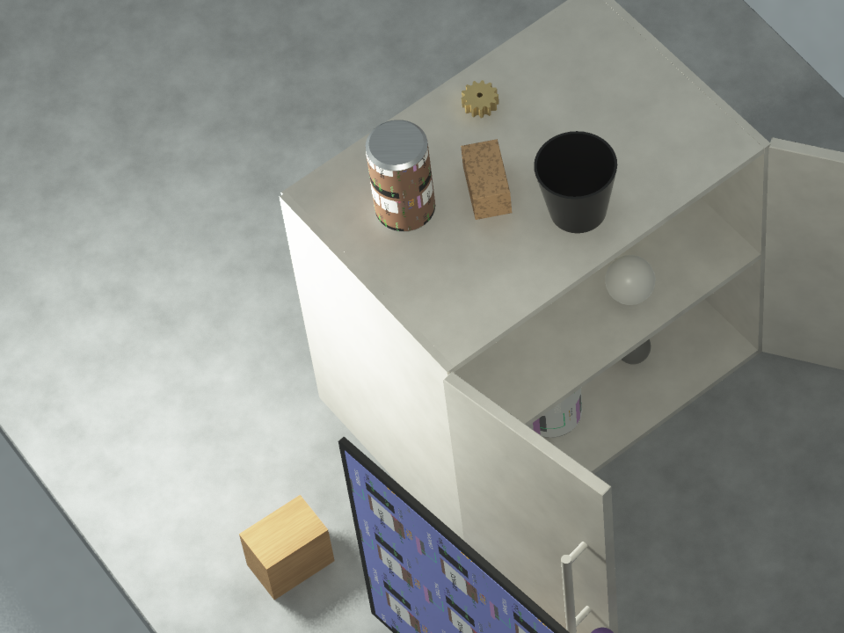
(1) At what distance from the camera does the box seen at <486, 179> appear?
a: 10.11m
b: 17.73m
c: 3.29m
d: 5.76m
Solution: c
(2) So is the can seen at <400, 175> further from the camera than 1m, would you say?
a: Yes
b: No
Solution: a
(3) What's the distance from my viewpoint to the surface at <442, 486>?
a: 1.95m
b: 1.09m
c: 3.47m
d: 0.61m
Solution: c
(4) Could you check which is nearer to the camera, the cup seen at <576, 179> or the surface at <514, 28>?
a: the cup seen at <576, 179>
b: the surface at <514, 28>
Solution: a
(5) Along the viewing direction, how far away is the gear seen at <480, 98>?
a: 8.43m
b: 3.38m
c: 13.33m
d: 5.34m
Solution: b
